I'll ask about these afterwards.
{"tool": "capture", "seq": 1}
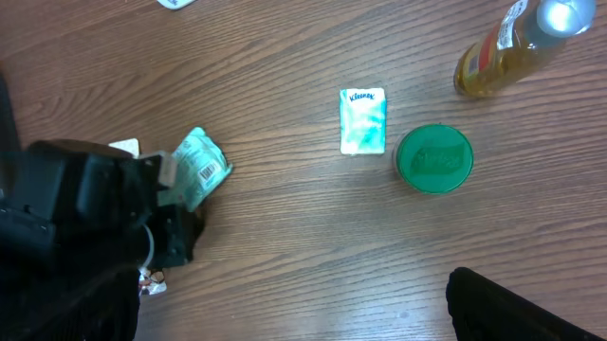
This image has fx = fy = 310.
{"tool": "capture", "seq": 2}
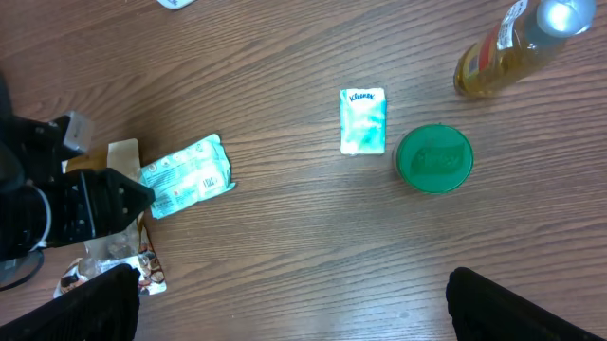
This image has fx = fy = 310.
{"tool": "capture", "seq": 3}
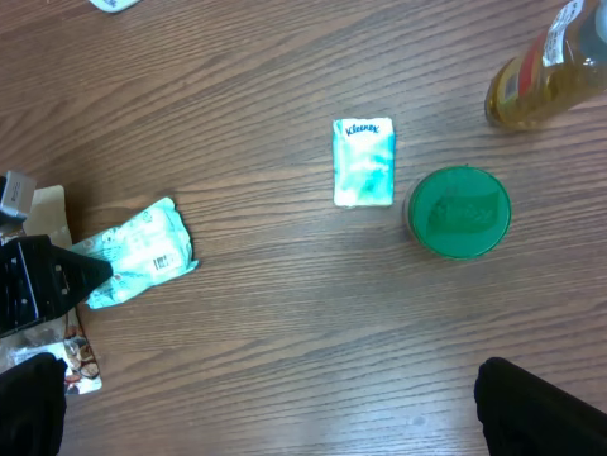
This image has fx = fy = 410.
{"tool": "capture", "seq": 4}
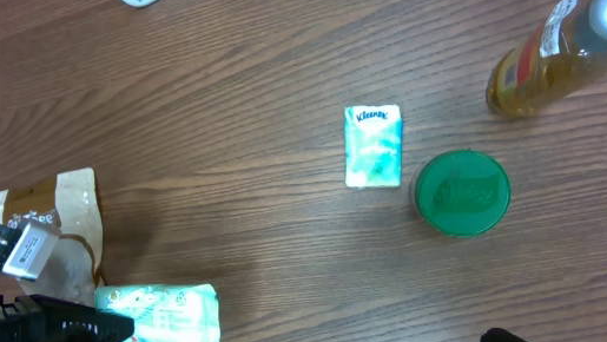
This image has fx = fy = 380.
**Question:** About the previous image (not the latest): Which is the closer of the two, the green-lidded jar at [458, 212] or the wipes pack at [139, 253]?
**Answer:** The green-lidded jar is closest.

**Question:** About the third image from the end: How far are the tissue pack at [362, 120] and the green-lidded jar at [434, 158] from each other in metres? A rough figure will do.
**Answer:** roughly 0.10 m

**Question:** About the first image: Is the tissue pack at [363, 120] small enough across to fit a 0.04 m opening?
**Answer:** No.

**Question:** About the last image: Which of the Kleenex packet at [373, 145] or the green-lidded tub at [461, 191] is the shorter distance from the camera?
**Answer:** The green-lidded tub is in front.

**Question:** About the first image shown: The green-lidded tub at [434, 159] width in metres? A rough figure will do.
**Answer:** My estimate is 0.07 m.

